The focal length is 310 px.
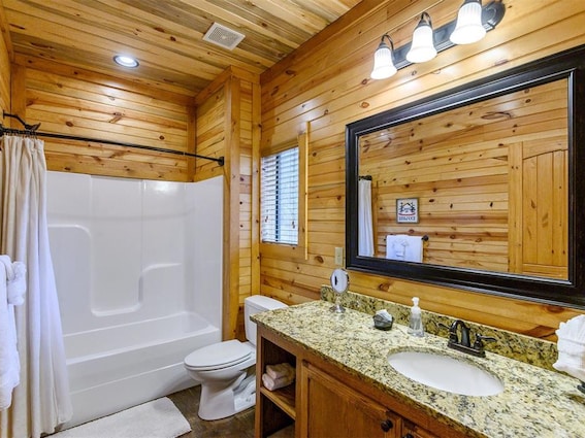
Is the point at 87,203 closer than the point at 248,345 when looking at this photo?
No

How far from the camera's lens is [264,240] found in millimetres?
2786

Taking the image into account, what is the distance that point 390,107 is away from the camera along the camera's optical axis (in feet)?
5.58

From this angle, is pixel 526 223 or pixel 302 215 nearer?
pixel 526 223

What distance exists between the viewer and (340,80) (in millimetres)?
2029

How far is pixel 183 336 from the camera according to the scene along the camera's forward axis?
2619mm

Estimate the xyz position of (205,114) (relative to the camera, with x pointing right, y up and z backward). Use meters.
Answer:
(-0.88, 1.07, -3.23)

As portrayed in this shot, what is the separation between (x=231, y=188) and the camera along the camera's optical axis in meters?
2.69

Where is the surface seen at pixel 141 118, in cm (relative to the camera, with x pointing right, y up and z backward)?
(-148, 100, -314)

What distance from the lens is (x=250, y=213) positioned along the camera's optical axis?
2792 mm

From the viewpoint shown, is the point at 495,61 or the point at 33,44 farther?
the point at 33,44

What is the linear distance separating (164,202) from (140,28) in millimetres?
1572

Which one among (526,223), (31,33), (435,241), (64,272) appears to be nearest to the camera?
(526,223)

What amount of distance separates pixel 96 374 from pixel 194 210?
1591 mm

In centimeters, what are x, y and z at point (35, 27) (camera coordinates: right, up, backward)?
(-175, 131, -220)

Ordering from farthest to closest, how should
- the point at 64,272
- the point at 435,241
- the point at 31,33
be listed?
1. the point at 64,272
2. the point at 31,33
3. the point at 435,241

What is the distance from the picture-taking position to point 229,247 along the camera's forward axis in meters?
2.66

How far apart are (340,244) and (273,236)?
826mm

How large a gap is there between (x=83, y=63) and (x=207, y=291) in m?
2.25

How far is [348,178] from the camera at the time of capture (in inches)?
75.6

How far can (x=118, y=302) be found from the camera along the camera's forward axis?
297 cm

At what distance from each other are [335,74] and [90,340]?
2.97m

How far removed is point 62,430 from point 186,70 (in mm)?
2853
